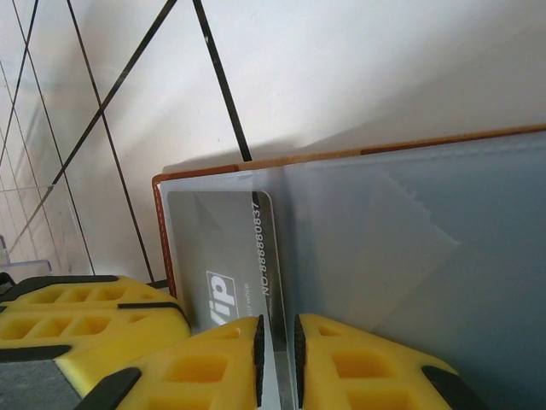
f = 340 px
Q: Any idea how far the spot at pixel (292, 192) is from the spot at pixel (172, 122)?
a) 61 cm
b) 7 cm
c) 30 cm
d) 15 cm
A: b)
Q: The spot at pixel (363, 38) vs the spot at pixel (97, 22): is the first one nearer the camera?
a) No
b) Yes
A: b)
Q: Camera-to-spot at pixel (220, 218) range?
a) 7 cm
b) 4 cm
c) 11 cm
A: c)
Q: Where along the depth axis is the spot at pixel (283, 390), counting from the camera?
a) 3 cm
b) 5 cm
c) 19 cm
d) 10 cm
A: d)
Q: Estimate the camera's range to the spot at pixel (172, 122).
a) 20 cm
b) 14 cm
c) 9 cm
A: b)
